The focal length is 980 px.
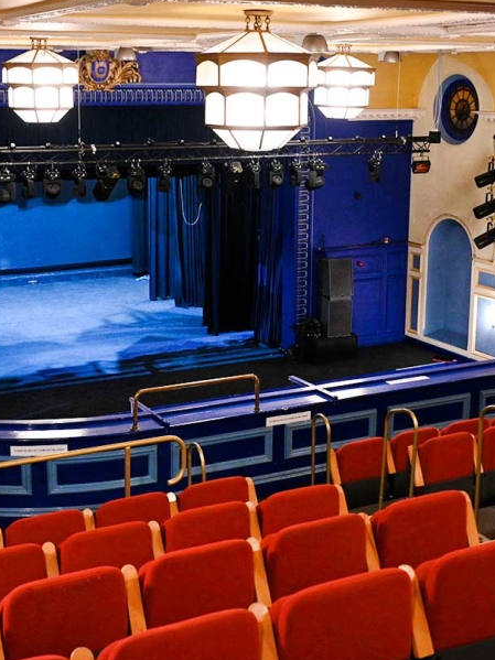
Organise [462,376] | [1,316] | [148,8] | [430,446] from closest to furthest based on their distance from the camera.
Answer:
[148,8]
[430,446]
[462,376]
[1,316]

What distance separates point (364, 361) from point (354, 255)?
171 centimetres

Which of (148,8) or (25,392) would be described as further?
(25,392)

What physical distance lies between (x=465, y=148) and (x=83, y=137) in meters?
5.48

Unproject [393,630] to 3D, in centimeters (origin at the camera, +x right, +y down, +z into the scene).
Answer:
(54, 112, 367)

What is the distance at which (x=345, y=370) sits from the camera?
1401 centimetres

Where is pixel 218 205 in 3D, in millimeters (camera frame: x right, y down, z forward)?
(-449, -1953, 15236)

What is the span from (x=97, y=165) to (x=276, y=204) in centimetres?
346

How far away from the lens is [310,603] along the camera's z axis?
11.6 feet

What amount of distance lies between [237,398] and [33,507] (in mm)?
1851

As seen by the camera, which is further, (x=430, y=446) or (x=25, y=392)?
(x=25, y=392)

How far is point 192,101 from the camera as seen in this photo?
13147 millimetres

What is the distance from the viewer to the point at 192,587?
4091 mm

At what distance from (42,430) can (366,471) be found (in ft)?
8.22

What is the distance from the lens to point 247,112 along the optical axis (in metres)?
4.31

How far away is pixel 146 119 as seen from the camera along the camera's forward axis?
42.4ft

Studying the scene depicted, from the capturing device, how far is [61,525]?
539 cm

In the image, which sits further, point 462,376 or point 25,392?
point 25,392

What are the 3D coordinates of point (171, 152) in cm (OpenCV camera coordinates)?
(-103, -241, 1317)

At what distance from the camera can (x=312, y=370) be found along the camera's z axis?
1399 cm

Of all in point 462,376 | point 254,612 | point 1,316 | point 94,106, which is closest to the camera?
point 254,612

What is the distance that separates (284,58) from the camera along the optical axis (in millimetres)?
4298

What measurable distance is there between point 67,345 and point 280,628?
1159 cm
